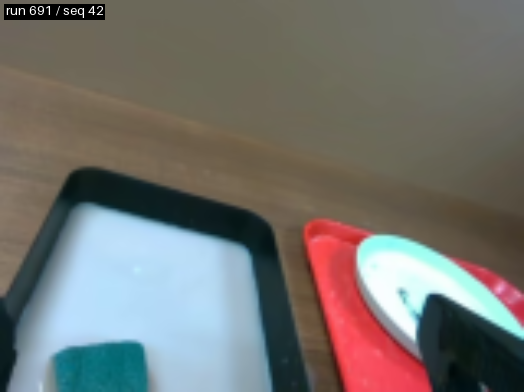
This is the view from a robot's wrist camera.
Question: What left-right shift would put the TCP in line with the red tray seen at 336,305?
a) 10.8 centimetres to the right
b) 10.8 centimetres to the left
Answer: a) 10.8 centimetres to the right

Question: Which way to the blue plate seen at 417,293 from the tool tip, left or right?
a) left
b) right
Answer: b) right

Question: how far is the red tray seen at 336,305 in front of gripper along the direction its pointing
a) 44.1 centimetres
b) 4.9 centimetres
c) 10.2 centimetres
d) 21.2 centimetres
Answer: d) 21.2 centimetres

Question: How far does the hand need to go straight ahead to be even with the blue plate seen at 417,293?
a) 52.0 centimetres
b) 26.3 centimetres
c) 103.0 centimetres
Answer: b) 26.3 centimetres

